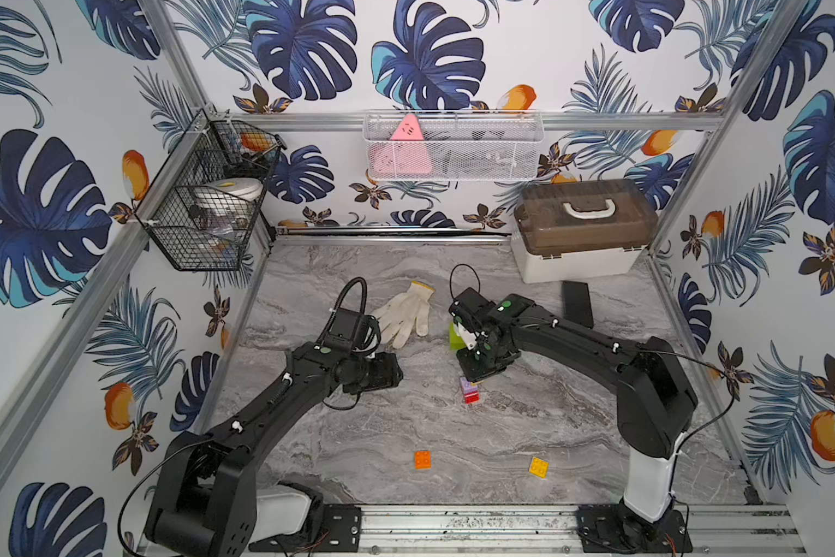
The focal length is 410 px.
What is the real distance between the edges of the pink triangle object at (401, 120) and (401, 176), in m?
0.119
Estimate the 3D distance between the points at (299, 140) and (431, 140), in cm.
33.8
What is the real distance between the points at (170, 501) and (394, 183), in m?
0.911
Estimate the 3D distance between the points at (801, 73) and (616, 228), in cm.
42.4
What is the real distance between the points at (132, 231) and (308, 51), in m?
0.489
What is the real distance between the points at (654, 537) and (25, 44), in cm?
115.6
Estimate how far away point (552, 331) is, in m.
0.591
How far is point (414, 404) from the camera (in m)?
0.919
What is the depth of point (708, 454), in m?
0.850
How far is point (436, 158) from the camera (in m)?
0.977
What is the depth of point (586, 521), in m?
0.763
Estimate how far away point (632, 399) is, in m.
0.482
